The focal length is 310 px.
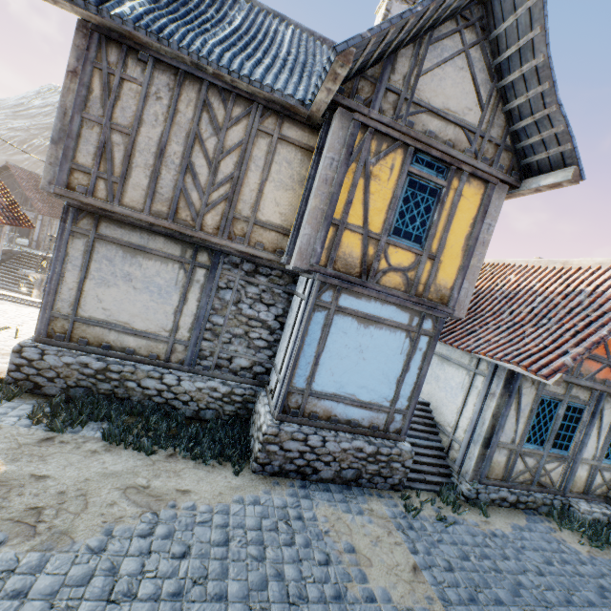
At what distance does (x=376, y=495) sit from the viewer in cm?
626

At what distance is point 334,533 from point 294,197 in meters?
6.23

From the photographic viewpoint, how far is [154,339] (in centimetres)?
681

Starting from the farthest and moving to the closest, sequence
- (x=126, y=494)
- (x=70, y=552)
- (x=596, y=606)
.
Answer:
(x=596, y=606)
(x=126, y=494)
(x=70, y=552)

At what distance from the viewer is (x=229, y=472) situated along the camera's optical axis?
5672mm

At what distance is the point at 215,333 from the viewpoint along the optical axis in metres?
7.09

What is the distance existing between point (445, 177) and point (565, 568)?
310 inches

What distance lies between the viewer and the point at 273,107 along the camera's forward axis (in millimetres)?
6090

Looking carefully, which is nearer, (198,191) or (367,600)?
(367,600)

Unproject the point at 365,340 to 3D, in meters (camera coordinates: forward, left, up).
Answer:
(6.25, -1.22, -0.71)

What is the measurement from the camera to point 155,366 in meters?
6.84

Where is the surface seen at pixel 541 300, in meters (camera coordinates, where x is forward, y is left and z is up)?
(7.64, -5.91, 0.13)

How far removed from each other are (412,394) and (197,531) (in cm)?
471

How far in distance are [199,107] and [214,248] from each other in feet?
8.81

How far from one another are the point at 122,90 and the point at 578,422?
40.8 ft

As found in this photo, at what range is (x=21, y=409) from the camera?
5.69 meters

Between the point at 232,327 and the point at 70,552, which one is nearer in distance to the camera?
the point at 70,552

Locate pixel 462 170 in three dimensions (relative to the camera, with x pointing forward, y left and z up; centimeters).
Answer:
(626, -322, 277)

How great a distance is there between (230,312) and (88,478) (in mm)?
3816

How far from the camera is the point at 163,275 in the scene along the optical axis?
21.9 ft

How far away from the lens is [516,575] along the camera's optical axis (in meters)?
5.24

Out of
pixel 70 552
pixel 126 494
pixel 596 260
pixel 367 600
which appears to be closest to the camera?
pixel 70 552

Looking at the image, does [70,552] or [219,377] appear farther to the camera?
[219,377]
